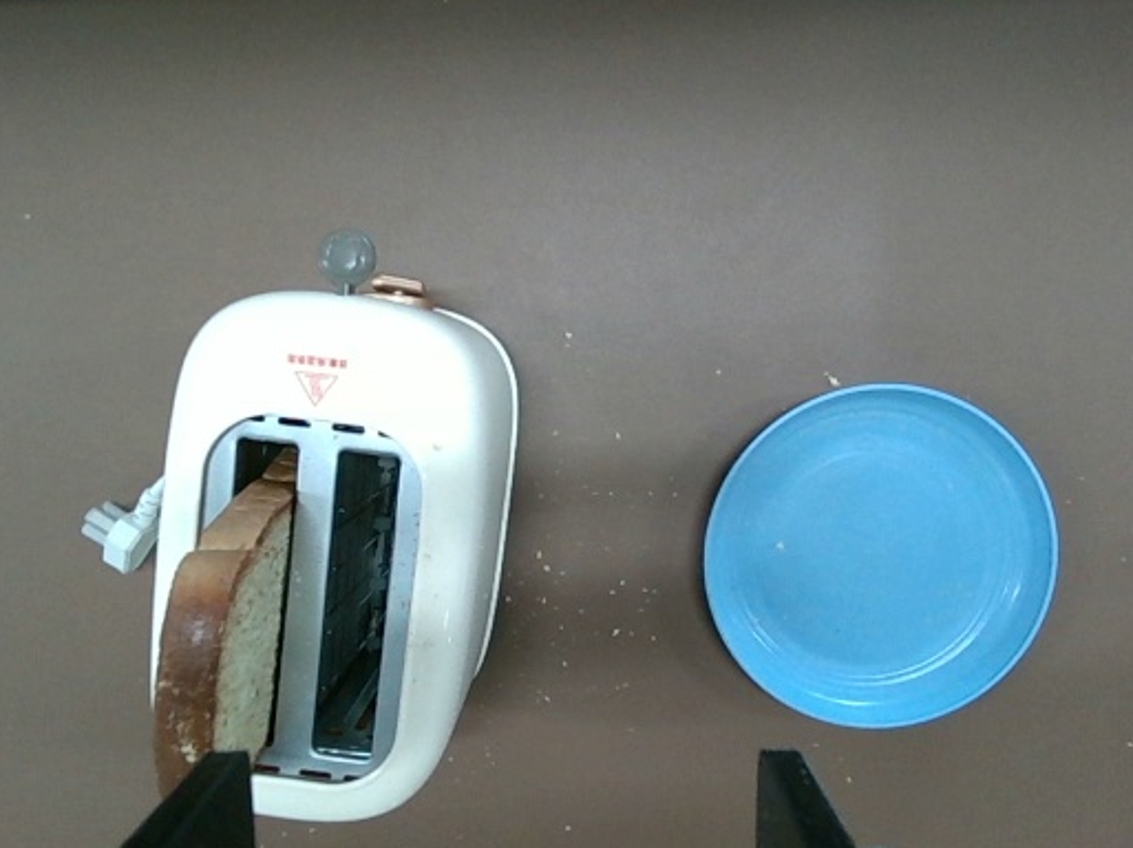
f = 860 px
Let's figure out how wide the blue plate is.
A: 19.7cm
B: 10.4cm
A
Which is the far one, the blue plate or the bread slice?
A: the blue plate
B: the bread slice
A
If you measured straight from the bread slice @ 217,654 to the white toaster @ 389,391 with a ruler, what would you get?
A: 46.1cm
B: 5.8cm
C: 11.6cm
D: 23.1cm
C
